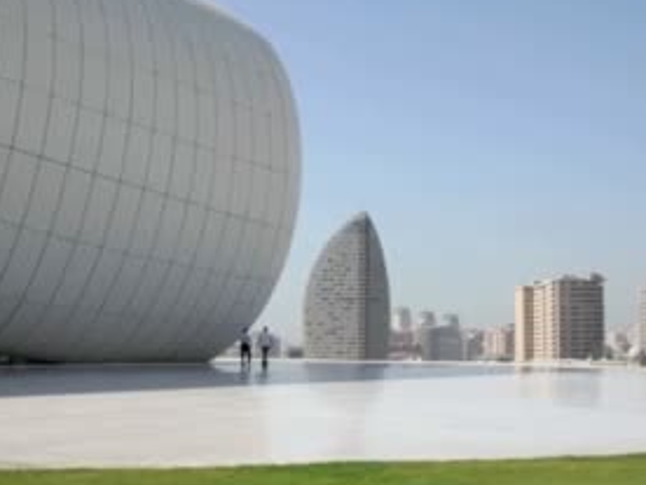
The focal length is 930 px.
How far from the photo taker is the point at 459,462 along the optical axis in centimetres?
853

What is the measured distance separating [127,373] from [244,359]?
22.8 ft

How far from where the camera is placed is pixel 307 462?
8.41 meters

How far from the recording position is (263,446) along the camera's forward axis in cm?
979

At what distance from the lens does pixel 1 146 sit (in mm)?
25670

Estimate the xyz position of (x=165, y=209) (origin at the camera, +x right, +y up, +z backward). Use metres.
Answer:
(-5.19, 1.08, -30.46)

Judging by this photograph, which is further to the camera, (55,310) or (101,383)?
(55,310)

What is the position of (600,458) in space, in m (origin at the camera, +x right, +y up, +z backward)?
(2.71, -2.10, -9.04)

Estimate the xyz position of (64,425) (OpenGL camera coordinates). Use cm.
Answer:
(-325, -229, -1168)

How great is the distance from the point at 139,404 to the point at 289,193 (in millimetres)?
20842

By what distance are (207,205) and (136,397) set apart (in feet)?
50.0

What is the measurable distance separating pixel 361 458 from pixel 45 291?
2109 centimetres

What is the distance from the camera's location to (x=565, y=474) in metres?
7.92

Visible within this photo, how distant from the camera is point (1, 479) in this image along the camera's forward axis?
7306mm

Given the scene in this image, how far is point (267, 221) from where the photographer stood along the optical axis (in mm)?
34819

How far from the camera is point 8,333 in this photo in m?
28.2

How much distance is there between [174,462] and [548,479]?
3308 mm

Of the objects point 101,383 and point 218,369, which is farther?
point 218,369

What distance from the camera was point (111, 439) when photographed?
10.3m

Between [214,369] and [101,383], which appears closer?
[101,383]

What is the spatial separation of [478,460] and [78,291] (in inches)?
869
